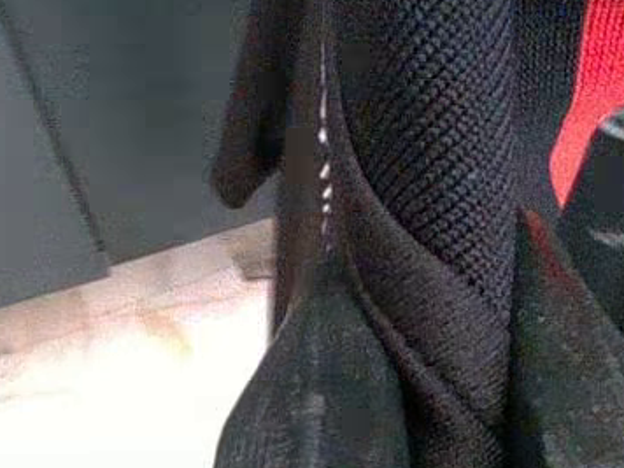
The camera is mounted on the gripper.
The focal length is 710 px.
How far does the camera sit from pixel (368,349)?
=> 6.2 cm.
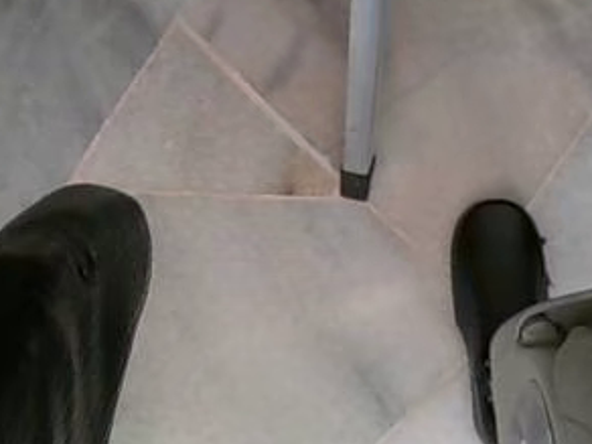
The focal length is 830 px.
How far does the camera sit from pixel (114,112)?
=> 66.9 cm.
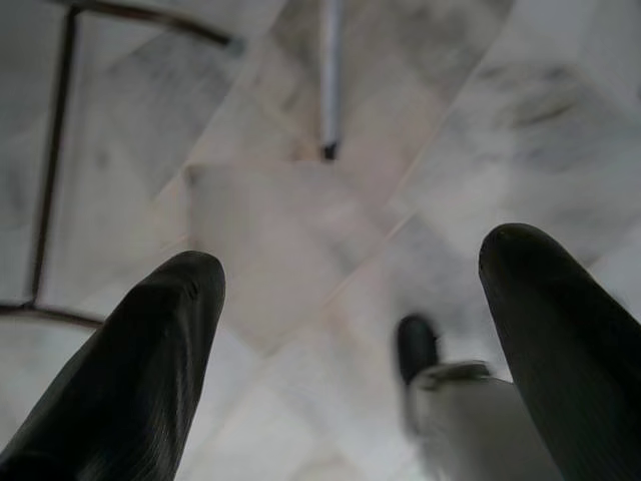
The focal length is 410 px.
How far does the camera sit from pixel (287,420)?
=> 64.5 cm.
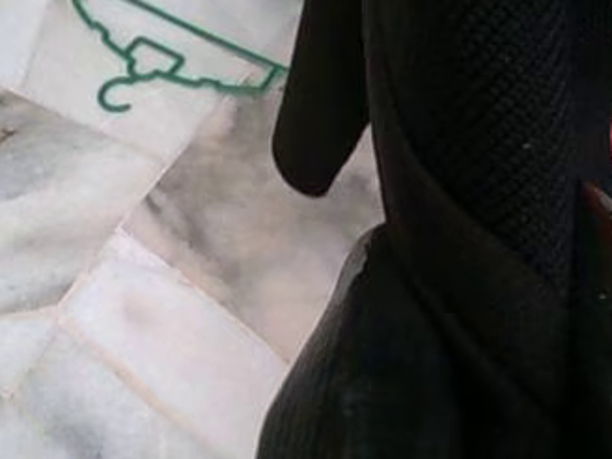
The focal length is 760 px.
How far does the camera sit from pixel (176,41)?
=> 104.3 cm.
